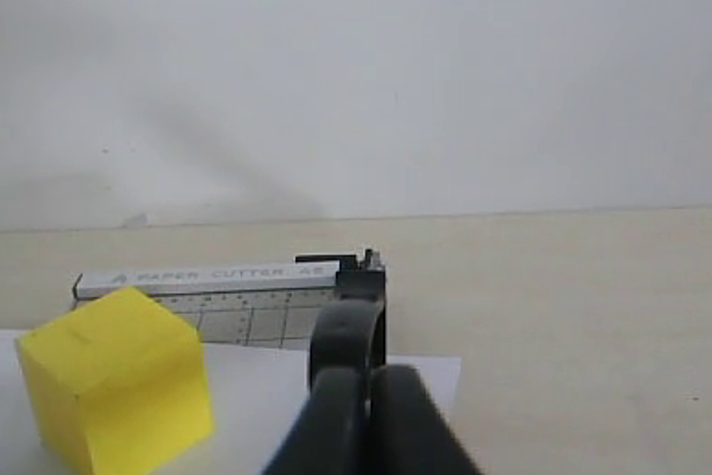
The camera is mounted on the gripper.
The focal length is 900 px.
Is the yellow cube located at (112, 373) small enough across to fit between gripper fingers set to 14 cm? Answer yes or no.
Yes.
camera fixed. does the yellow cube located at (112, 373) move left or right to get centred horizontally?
right
